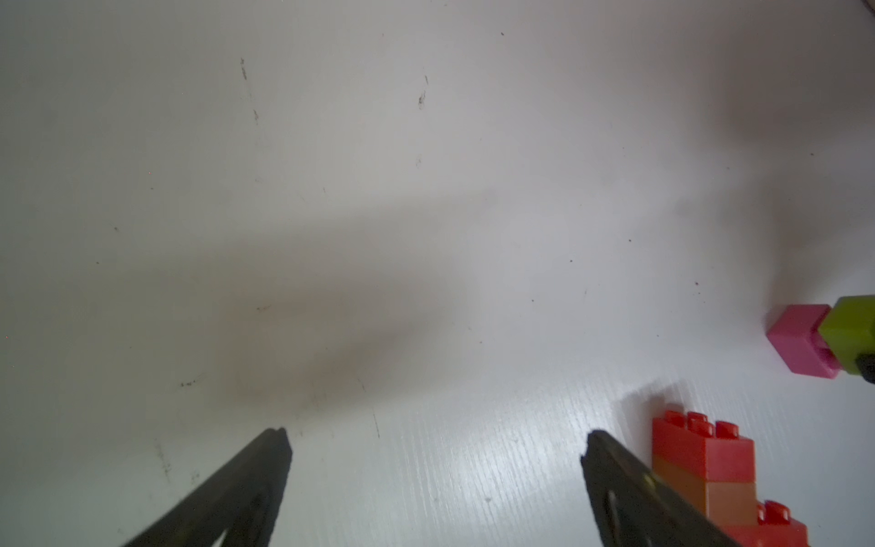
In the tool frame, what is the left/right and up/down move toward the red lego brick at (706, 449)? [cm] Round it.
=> Right by 14 cm and down by 6 cm
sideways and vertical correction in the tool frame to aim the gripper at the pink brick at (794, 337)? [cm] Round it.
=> Right by 23 cm and down by 4 cm
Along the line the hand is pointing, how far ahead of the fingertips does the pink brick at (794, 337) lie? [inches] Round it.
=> About 4 in
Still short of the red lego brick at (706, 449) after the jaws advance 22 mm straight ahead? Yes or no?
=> Yes
